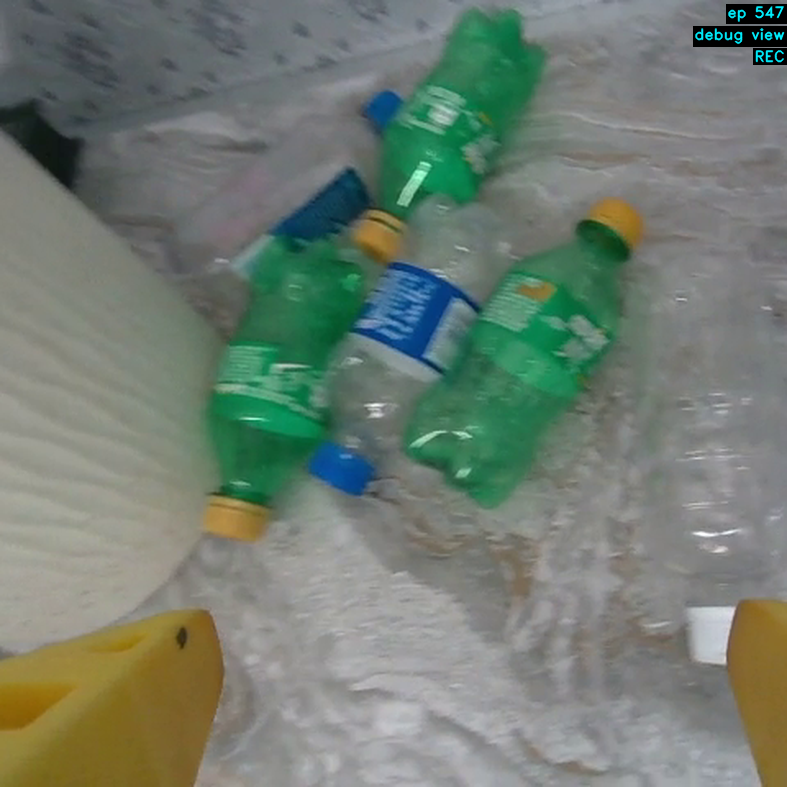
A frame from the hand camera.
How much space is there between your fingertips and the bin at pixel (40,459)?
roughly 22.2 cm
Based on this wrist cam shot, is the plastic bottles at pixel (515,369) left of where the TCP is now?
no
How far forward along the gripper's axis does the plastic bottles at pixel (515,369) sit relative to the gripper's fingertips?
roughly 18.8 cm
